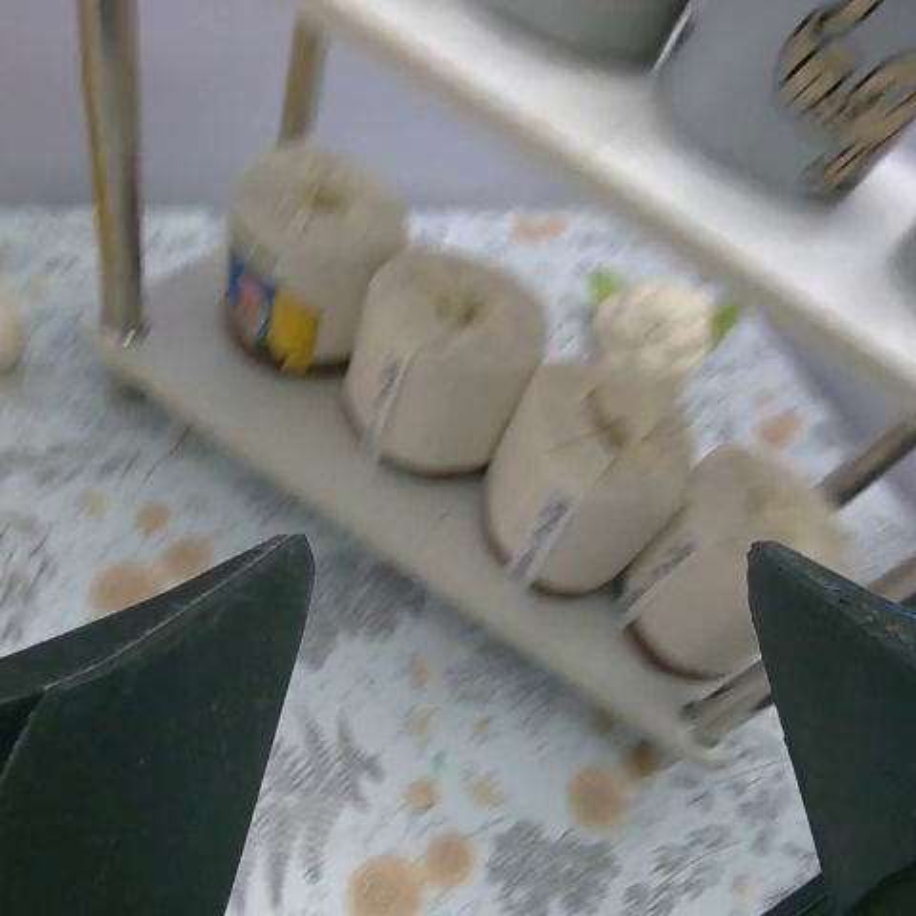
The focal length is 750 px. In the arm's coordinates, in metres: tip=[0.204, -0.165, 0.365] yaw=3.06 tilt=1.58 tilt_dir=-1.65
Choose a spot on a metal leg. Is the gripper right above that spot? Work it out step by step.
Metal leg: at (115, 75)
Going straight down, the gripper lands at: (287, 890)
Offset right in the picture ≈ -0.180 m
Offset up in the picture ≈ 0.297 m
Picture right, in the arm's axes = (cos(yaw), sin(yaw)) = (cos(3.06), sin(3.06)) = (-0.997, 0.082)
Picture up, in the arm's axes = (-sin(yaw), cos(yaw)) = (-0.082, -0.997)
Move = offset right × picture right + offset up × picture up = -0.180 × (-0.997, 0.082) + 0.297 × (-0.082, -0.997) = (0.155, -0.311) m
Target = tip + move = (0.204, -0.165) + (0.155, -0.311) = (0.359, -0.476) m
Length of the move = √(0.155² + (-0.311)²) = 0.347 m
Lined up (within 0.02 m)? 0.347 ≥ 0.02, so no
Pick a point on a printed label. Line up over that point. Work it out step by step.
Printed label: at (674, 558)
Going straight down, the gripper lands at: (287, 890)
Offset right in the picture ≈ 0.170 m
Offset up in the picture ≈ 0.162 m
Picture right, in the arm's axes = (cos(yaw), sin(yaw)) = (cos(3.06), sin(3.06)) = (-0.997, 0.082)
Picture up, in the arm's axes = (-sin(yaw), cos(yaw)) = (-0.082, -0.997)
Move = offset right × picture right + offset up × picture up = 0.170 × (-0.997, 0.082) + 0.162 × (-0.082, -0.997) = (-0.183, -0.148) m
Target = tip + move = (0.204, -0.165) + (-0.183, -0.148) = (0.021, -0.313) m
Length of the move = √((-0.183)² + (-0.148)²) = 0.235 m
Already lined up (within 0.02 m)? 0.235 ≥ 0.02, so no
